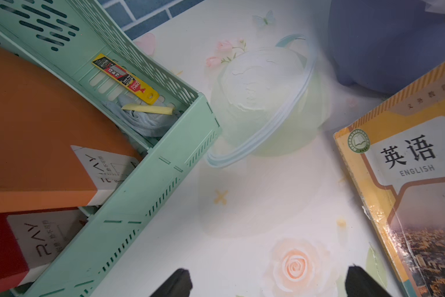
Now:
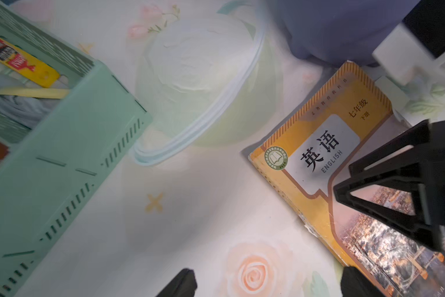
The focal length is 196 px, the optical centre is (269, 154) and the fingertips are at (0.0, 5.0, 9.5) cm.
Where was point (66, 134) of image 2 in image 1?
[175, 142]
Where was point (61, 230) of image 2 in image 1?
[156, 210]
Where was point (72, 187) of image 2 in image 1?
[169, 179]
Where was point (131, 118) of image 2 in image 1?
[210, 131]
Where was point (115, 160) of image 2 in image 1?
[195, 162]
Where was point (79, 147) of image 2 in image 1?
[179, 151]
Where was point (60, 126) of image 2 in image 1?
[174, 136]
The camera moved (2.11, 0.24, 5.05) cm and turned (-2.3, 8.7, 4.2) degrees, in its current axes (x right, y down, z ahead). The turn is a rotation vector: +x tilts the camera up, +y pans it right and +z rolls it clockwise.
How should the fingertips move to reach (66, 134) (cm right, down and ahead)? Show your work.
Match in image 1: (175, 142)
Lens distortion: small
With the camera's turn undone = (175, 142) rotated by (2.3, -8.7, -4.2) degrees = (134, 141)
Parallax in x = 134 - 66 = 68 px
Pixels from centre = 134 - 269 = -135 px
Depth = (focal length · move right - pixels from centre · move ahead) / parallax = (196 · 2.11 - (-135) · 5.05) / 68 = (413.56 - (-681.75)) / 68 = 1095.31 / 68 = 16.1 cm
Right of the camera = (x - centre x) · depth / focal length = (66 - 269) · 16.1 / 196 = -16.7 cm
Down from the camera = (y - centre y) · depth / focal length = (134 - 154) · 16.1 / 196 = -1.6 cm
From the fingertips = (right, down, depth) - fingertips = (-16.7, -1.6, 16.1) - (0.0, 5.0, 9.5) = (-16.7, -6.6, 6.6) cm
Between the fingers? no
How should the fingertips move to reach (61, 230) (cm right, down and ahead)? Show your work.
Match in image 1: (156, 210)
Lens distortion: small
With the camera's turn undone = (156, 210) rotated by (2.3, -8.7, -4.2) degrees = (119, 217)
Parallax in x = 119 - 61 = 58 px
Pixels from centre = 119 - 269 = -150 px
Depth = (focal length · move right - pixels from centre · move ahead) / parallax = (196 · 2.11 - (-150) · 5.05) / 58 = (413.56 - (-757.5)) / 58 = 1171.06 / 58 = 20.2 cm
Right of the camera ≈ -21.7 cm
Down from the camera ≈ 7.3 cm
From the fingertips = (right, down, depth) - fingertips = (-21.7, 7.3, 20.2) - (0.0, 5.0, 9.5) = (-21.7, 2.3, 10.7) cm
Between the fingers? no
